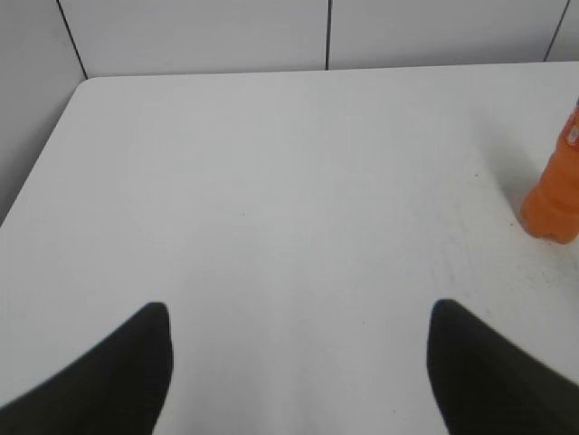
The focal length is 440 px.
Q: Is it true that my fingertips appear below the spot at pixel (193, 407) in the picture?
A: No.
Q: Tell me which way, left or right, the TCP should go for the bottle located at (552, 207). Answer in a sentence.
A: For alignment with the bottle located at (552, 207), the direction of travel is right.
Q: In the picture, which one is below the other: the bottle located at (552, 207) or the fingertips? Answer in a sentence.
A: The fingertips appear below the bottle located at (552, 207) in the picture.
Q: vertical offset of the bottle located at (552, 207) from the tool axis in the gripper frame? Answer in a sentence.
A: The up/down move of the end effector in its own frame that lines it up with the bottle located at (552, 207) is 82 mm down.
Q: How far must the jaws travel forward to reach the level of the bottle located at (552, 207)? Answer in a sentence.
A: The remaining forward travel before the fingers are even with the bottle located at (552, 207) is 298 mm.
